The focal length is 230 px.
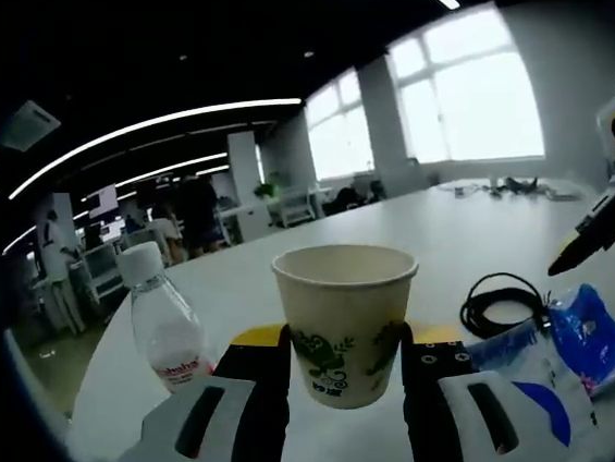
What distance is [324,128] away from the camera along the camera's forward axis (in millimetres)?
3926

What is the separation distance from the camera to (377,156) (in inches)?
118.33

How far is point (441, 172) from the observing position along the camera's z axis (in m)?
2.252

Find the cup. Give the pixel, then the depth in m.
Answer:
[344,321], 0.082 m

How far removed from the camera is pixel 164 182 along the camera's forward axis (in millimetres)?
2666

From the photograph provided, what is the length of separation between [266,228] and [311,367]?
3107mm

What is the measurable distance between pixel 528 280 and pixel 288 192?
10.824ft

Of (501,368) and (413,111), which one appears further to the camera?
(413,111)

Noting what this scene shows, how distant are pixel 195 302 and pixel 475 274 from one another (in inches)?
21.71

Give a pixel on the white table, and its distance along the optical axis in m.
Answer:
(479, 236), 0.426 m

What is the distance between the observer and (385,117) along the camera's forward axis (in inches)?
105.11

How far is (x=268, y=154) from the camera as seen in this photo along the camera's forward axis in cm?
594.3

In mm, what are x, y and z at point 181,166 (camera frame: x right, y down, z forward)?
(-3221, -1574, 5021)

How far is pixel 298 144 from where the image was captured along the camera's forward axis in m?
4.815

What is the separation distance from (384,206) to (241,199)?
4.693 m

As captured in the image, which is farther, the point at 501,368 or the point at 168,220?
the point at 168,220

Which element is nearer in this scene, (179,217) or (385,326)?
(385,326)

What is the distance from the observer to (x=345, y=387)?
0.305 ft

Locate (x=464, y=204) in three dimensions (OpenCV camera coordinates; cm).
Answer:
(61.3, -10.5, 75.4)
